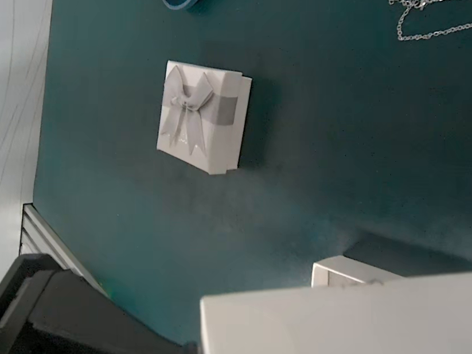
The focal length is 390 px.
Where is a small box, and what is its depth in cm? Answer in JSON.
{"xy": [203, 115], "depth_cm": 29.3}
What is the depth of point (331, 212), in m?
0.252
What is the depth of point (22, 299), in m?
0.119
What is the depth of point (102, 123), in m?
0.490
